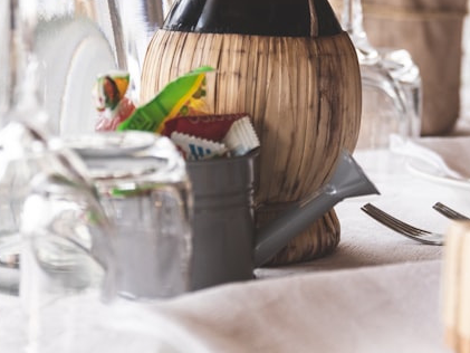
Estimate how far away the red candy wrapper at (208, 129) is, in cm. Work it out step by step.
Opposite edges: (161, 134), (245, 116)
Actual size ~ 4.6 cm
Size in the image = sqrt((245 - 161)**2 + (134 - 116)**2) = 86 px
Focal length ~ 1330 px
Depth = focal length * actual size / size in the image = 1330 * 4.6 / 86 = 71.1 cm
